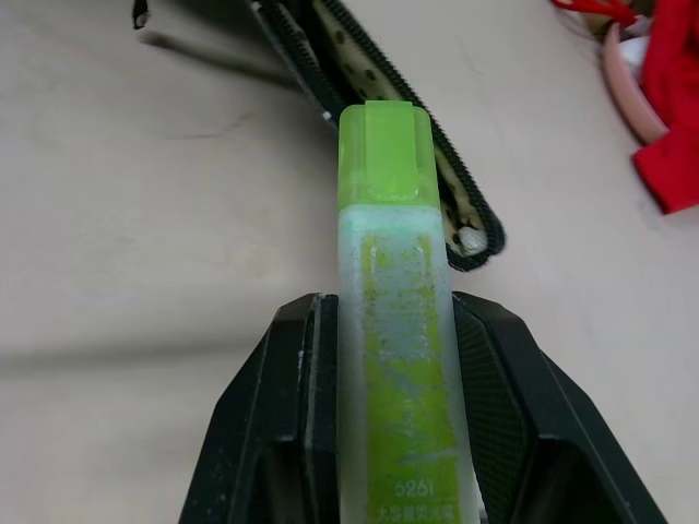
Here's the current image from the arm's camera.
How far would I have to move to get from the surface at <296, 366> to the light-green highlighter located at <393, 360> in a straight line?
The Euclidean distance from the surface at <296, 366> to the light-green highlighter located at <393, 360> measures 2 centimetres.
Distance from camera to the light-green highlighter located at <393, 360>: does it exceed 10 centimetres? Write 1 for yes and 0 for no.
0
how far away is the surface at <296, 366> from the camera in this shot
The surface at <296, 366> sits 7 centimetres from the camera.
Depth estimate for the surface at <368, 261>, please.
From the viewpoint of this photo, the surface at <368, 261> is 9 centimetres away.
